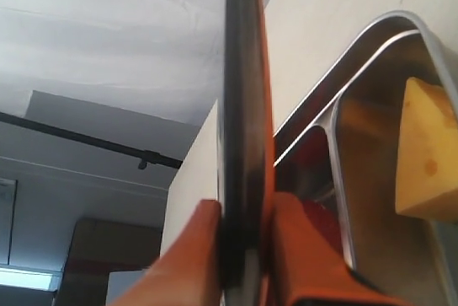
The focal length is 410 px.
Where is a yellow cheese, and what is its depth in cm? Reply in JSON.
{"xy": [439, 183], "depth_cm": 18.5}
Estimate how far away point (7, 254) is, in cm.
207.5
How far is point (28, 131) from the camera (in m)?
1.411
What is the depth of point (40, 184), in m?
1.638
